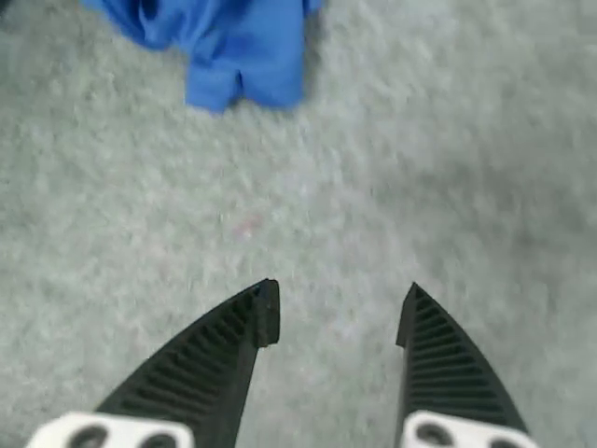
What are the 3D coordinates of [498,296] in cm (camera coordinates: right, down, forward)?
(10.3, 3.9, 22.7)

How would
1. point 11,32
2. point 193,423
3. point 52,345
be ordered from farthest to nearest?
1. point 52,345
2. point 11,32
3. point 193,423

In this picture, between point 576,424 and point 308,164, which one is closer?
point 308,164

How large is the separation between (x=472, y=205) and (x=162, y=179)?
0.153 m

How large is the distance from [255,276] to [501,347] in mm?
143

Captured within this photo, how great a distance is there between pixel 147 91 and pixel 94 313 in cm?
11.7

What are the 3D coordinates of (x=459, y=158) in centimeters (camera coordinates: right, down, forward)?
(7.4, -3.2, 20.6)

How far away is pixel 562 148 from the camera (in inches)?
8.14

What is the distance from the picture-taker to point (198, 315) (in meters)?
0.223

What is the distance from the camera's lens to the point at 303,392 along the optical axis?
0.787ft

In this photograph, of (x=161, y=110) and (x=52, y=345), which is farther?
(x=52, y=345)

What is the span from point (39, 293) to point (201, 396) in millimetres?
173

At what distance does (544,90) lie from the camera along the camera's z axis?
0.653 feet

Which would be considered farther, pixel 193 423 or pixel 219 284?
pixel 219 284

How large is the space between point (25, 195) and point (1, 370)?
0.335 feet

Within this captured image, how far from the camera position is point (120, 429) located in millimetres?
71

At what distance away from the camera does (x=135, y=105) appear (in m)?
0.191

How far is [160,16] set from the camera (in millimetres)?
170

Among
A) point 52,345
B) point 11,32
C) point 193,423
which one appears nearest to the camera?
point 193,423

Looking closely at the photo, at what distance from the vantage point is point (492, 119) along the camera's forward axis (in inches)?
7.94

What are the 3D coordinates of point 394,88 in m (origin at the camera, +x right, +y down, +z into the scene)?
(0.040, -0.063, 0.195)

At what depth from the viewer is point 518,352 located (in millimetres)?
238

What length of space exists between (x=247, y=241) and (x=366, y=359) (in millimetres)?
95
